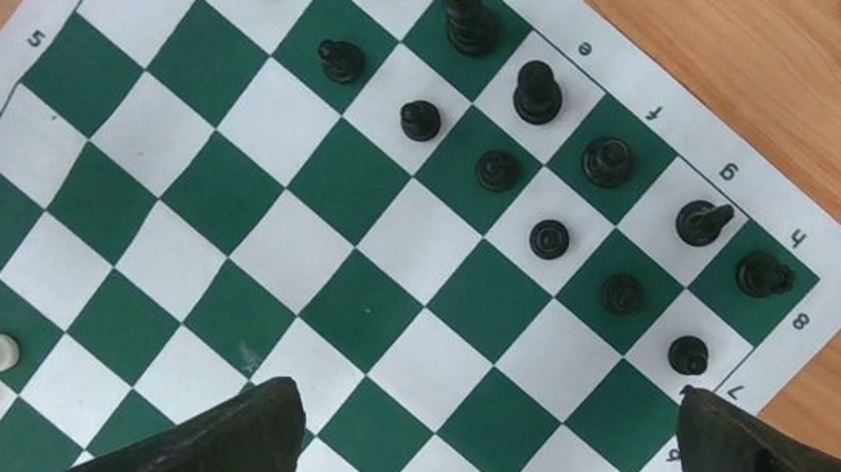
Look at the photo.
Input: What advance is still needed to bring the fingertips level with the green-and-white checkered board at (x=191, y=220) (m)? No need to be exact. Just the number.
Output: 0.12
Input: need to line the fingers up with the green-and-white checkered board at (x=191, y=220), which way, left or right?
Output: left
